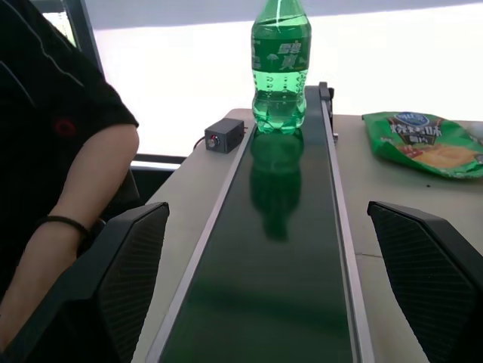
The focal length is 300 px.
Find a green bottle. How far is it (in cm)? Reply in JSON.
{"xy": [274, 83], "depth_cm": 32.9}
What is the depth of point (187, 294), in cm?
16.3
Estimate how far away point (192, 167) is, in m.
0.45
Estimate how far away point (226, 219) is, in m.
0.22
